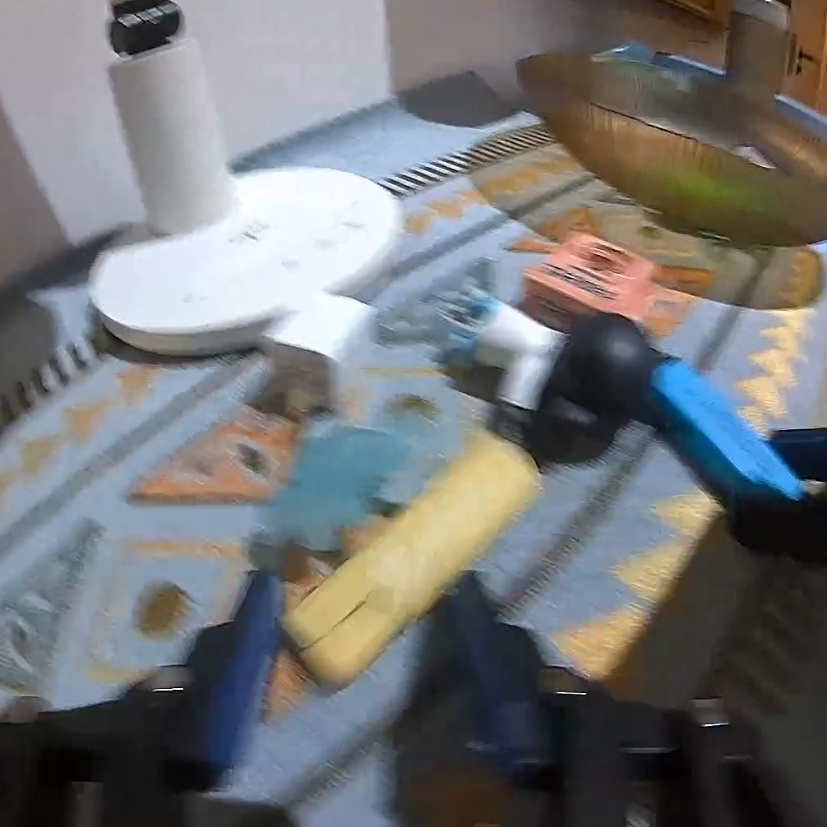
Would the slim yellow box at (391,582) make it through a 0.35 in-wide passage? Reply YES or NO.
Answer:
NO
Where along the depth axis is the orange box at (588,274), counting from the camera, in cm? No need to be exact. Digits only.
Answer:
18
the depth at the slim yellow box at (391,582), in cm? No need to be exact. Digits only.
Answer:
11
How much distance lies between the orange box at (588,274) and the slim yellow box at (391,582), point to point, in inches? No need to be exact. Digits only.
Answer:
6
